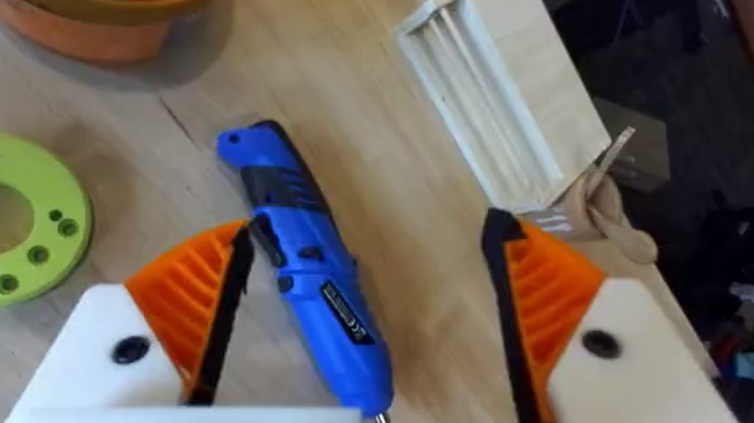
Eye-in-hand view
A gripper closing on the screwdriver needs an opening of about 5.2 cm.
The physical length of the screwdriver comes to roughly 22.9 cm.
